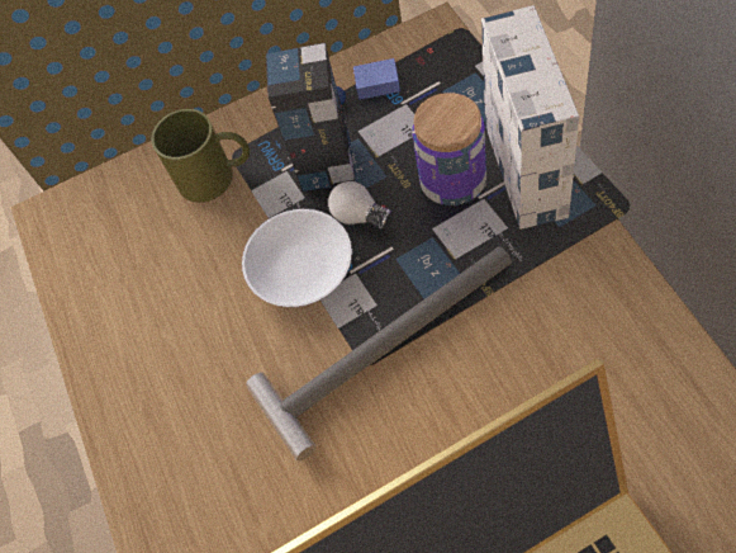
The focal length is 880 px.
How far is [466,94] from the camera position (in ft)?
3.97

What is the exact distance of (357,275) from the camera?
1.10 m

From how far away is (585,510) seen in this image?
2.978ft

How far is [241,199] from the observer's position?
118.2 centimetres

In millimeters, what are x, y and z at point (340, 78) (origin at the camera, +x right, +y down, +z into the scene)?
(-40, -285, 1259)

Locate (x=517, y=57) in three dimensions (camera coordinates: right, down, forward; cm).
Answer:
(16.4, -24.1, 96.9)

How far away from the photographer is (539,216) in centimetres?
108.0

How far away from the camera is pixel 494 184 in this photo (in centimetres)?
113.5

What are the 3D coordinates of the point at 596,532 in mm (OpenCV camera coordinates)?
(231, 258, 911)

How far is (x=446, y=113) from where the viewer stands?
1.04m

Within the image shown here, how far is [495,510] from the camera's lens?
0.84 metres

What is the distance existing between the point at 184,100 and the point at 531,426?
98.5cm

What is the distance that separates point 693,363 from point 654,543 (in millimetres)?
208

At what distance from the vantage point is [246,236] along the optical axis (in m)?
1.15
